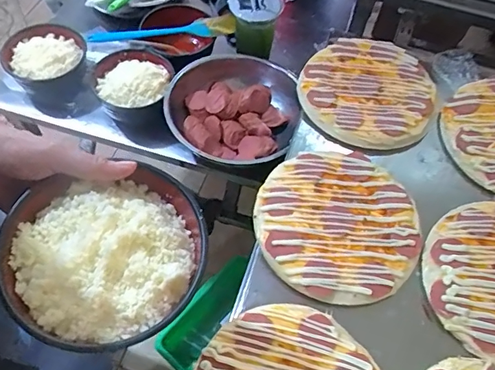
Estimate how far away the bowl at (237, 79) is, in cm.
78.5
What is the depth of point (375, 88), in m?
0.647
